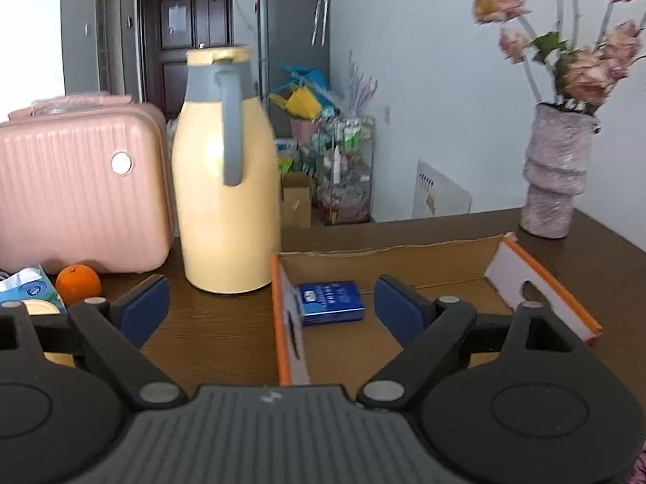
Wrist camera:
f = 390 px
the blue tissue pack width (real) (cm): 7
depth of the yellow thermos jug (cm): 42
the orange at x=78, y=284–the pink case at x=71, y=192 distance (cm): 12
